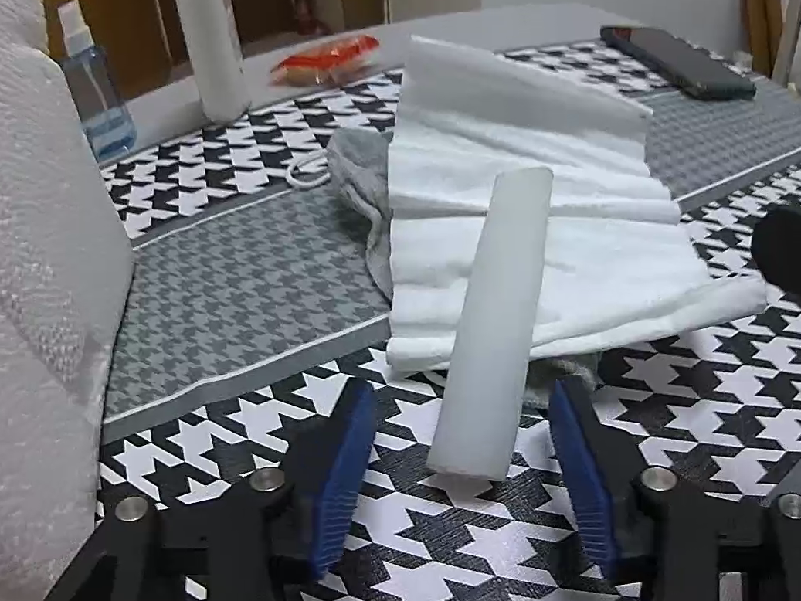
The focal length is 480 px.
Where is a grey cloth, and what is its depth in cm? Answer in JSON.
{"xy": [358, 168], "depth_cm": 19.6}
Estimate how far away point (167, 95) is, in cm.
36.9
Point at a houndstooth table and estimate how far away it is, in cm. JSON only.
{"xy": [504, 578], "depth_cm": 10.3}
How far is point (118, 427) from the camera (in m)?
0.131
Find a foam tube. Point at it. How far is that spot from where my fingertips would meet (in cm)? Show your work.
Where the fingertips would meet: at (460, 388), depth: about 13.1 cm
Foam tube: at (497, 323), depth: about 13.5 cm
Forward = object depth - fingertip depth = 13.5 - 13.1 = 0.4 cm
Right of the fingertips: about 1.1 cm
Down from the fingertips: about -1.8 cm
Straight-line distance = sqrt(forward^2 + right^2 + down^2) = sqrt(0.4^2 + 1.1^2 + (-1.8)^2) = 2.1 cm
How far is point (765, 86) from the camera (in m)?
0.358
